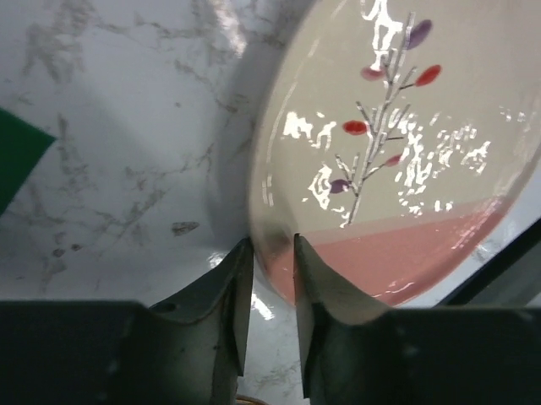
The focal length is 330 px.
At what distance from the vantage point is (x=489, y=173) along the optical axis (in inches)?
7.98

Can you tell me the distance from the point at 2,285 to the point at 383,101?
6.16 inches

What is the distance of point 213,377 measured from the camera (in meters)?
0.063

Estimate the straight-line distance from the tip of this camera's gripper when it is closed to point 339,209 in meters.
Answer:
0.037

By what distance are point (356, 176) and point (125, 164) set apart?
0.317ft

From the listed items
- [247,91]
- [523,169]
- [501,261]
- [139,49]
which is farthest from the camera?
[501,261]

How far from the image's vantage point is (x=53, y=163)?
101 mm

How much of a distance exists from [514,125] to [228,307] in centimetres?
20.2

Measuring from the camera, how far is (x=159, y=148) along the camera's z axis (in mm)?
113

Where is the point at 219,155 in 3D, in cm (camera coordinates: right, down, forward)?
(-2.1, -1.8, 12.4)

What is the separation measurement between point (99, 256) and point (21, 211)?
0.030 m

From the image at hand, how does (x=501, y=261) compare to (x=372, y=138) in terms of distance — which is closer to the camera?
(x=372, y=138)

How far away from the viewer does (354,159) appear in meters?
0.146

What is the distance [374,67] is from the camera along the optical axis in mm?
128

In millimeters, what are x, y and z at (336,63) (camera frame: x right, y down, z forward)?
(22, -51, 120)

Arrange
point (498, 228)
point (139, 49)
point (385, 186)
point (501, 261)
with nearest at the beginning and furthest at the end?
1. point (139, 49)
2. point (385, 186)
3. point (498, 228)
4. point (501, 261)

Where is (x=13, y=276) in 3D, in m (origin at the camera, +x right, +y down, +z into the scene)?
(-0.089, 0.025, 0.111)

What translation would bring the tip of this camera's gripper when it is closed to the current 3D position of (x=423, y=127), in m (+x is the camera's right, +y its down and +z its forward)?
(0.072, -0.055, 0.007)

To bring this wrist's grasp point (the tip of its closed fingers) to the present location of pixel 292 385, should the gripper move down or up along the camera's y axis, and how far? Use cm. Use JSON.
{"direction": "down", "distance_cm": 11.0}

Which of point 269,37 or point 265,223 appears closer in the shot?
point 269,37

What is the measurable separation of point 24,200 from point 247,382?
6.51 inches

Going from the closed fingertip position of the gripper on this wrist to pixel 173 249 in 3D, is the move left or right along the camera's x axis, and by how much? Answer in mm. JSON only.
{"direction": "left", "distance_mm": 40}

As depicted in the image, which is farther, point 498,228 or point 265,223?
point 498,228

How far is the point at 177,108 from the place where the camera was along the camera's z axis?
110 millimetres

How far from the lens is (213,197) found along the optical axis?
0.132m

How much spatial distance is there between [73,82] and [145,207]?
4.7 cm

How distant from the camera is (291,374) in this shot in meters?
0.225
